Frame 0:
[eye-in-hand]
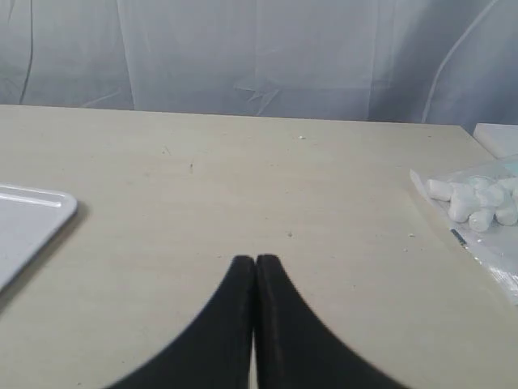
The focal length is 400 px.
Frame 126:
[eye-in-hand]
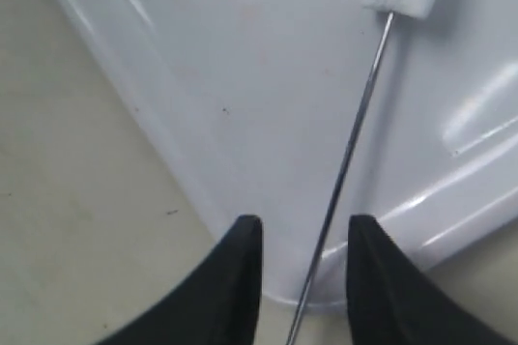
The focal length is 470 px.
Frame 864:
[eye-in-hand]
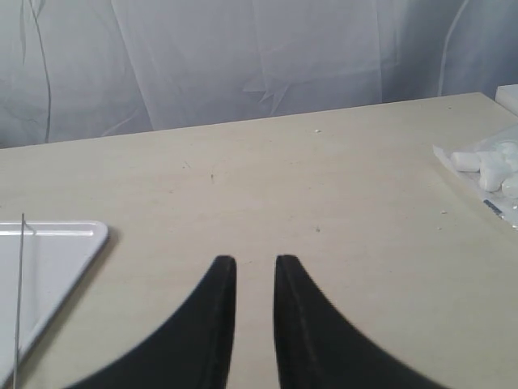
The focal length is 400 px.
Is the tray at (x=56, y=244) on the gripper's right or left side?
left
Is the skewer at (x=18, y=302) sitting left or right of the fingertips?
left
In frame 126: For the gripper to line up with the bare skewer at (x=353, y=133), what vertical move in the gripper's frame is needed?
up by 0.7 inches
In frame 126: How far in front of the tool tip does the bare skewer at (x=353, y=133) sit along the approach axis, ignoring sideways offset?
around 1.3 inches
